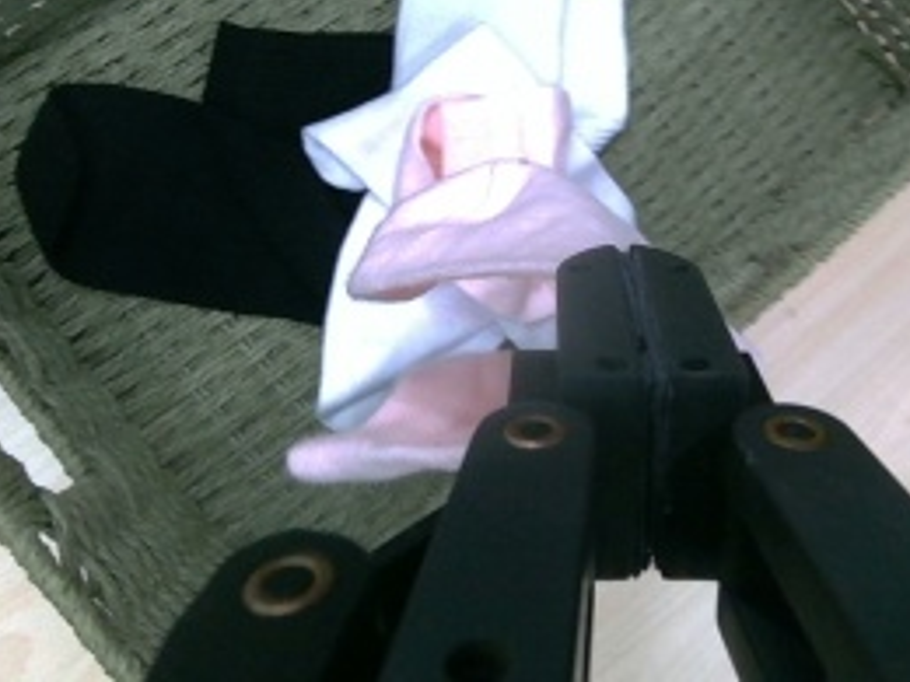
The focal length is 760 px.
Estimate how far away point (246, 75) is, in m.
0.310
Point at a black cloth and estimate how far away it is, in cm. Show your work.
Pixel: (187, 211)
Opposite edges: (31, 127), (318, 175)
Span in pixels = √((318 - 31)² + (175 - 127)²) = 291 px
Real span ≈ 10.7 cm
Depth = focal length × real span / span in pixels = 760 × 10.7 / 291 = 27.9 cm
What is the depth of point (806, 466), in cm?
6.7
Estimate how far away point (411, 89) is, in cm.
30.4
